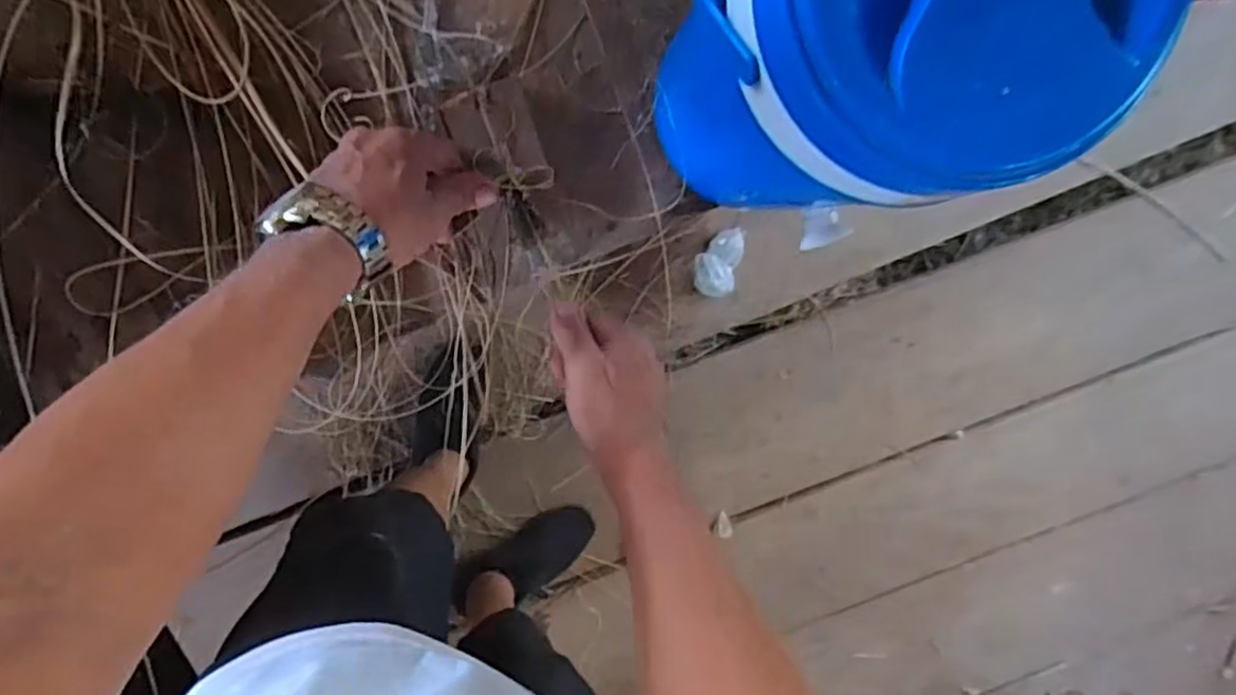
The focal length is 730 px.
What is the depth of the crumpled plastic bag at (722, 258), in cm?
121.8
